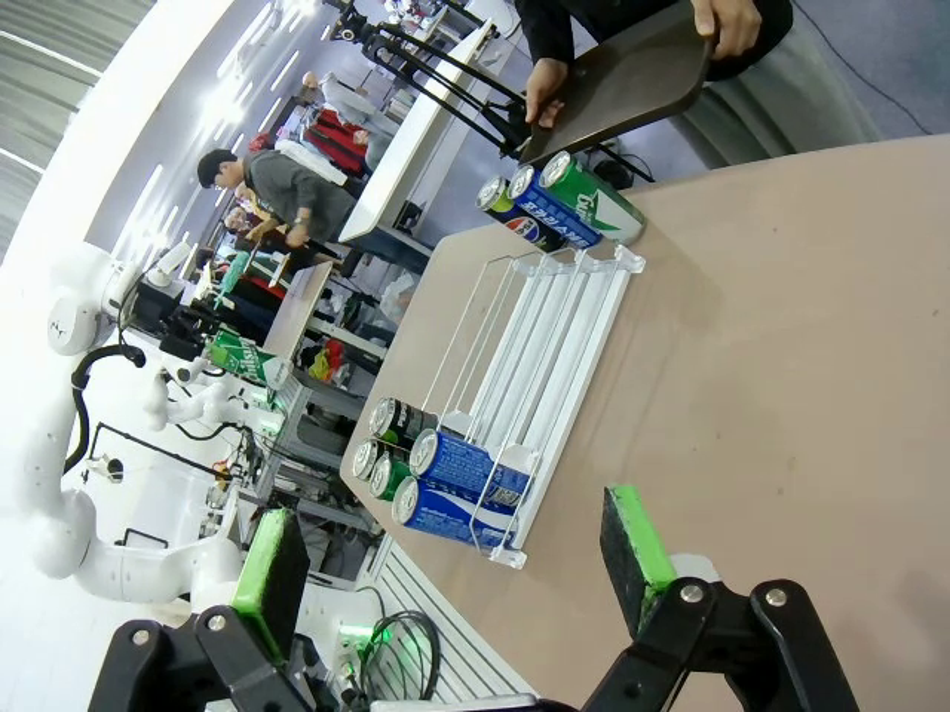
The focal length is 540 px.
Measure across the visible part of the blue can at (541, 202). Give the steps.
Actual size ≈ 13.6 cm
Edges: (513, 175), (587, 247)
Apparent size = √((587 − 513)² + (247 − 175)²) = 103 px
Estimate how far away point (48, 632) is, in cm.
190.6
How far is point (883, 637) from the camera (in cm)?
24.1
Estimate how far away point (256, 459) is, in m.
2.76
